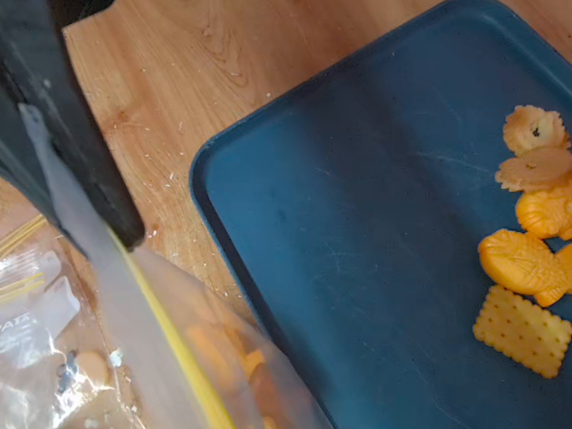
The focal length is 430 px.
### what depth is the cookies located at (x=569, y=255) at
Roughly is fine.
26 centimetres

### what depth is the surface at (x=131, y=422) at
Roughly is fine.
24 centimetres

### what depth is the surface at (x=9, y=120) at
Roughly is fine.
8 centimetres

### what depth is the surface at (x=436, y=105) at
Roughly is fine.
32 centimetres

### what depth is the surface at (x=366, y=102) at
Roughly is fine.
32 centimetres

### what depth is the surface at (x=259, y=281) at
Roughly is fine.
27 centimetres

